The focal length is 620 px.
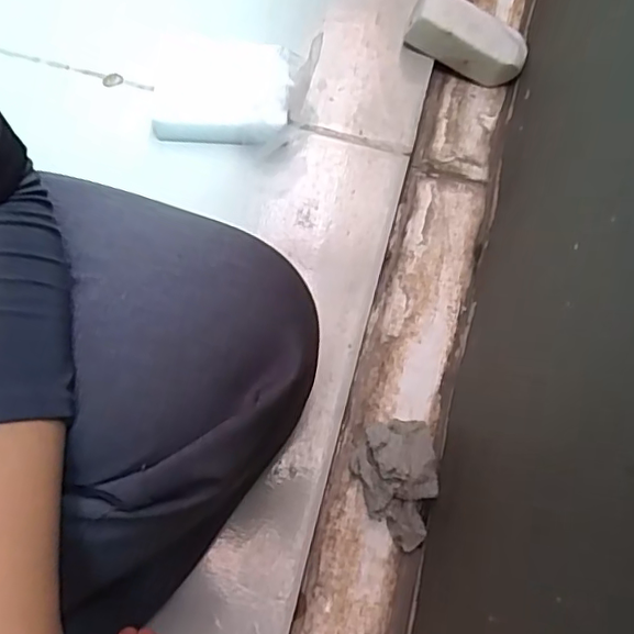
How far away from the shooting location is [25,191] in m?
0.278

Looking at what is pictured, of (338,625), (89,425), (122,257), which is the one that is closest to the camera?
(89,425)

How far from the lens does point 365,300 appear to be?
0.453 m

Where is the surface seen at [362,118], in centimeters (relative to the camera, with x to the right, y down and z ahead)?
(3.6, -16.1, 49.7)

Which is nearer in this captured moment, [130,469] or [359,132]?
[130,469]

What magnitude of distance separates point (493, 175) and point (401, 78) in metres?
0.112

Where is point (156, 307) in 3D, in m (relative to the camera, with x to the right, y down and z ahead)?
(-0.077, -0.005, 0.298)

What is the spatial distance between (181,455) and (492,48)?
0.397 m

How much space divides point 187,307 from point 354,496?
0.671ft

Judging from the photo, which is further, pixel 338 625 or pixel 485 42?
pixel 485 42

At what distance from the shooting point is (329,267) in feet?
1.506

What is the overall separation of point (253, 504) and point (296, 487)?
0.031 m

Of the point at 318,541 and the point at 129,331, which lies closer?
the point at 129,331

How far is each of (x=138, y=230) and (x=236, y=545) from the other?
21.4 cm

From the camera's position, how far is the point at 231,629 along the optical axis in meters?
0.393

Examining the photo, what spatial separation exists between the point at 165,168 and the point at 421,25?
24.1 cm

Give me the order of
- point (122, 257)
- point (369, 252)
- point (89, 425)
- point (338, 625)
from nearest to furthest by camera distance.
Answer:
point (89, 425) < point (122, 257) < point (338, 625) < point (369, 252)

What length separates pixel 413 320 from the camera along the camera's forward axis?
46.6 cm

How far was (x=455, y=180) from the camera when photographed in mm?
500

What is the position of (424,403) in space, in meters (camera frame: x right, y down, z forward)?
(0.078, 0.063, 0.449)

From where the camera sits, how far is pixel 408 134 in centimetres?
48.7

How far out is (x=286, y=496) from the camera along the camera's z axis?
16.35 inches

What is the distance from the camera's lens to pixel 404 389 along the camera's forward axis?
45.2 centimetres
